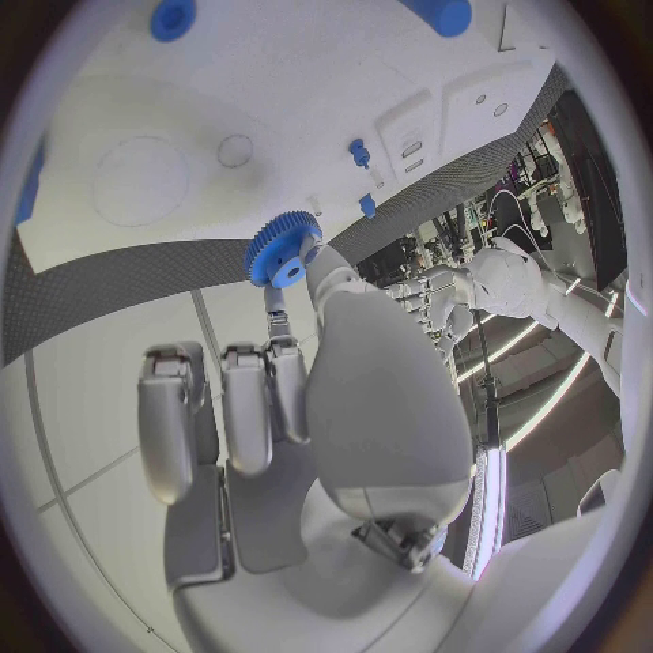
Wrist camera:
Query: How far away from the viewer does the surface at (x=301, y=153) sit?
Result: about 12.3 cm
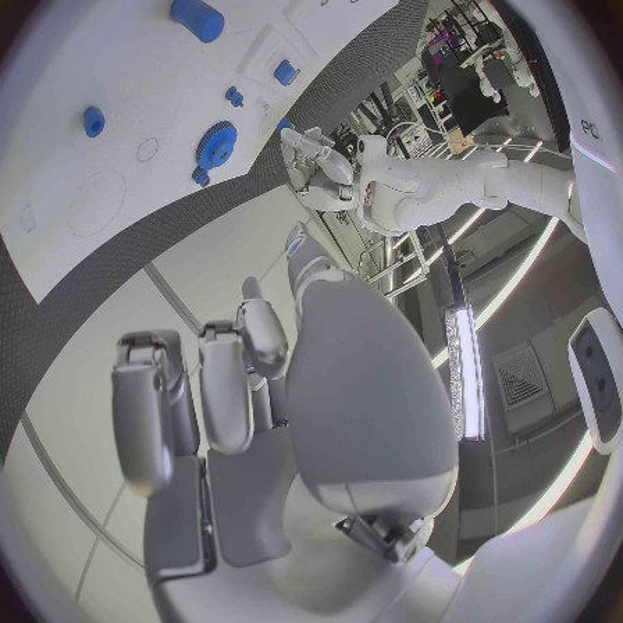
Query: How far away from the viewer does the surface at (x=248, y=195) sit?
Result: about 52.3 cm
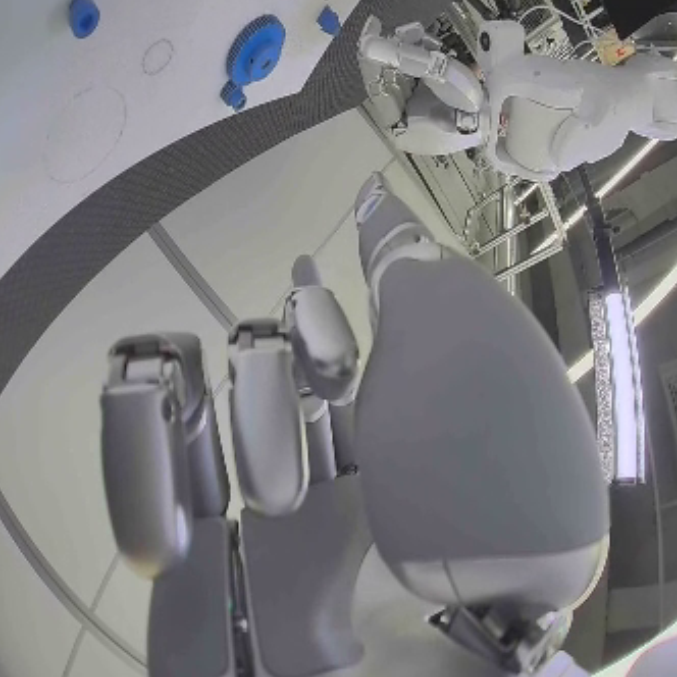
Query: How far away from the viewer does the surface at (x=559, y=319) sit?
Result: about 227.3 cm
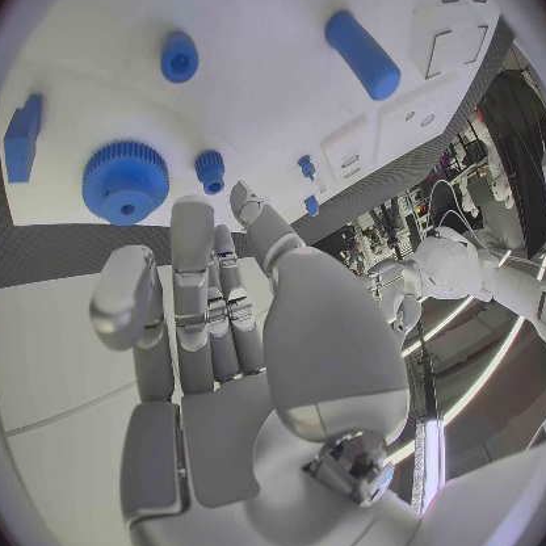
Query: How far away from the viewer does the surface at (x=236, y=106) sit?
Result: about 9.1 cm
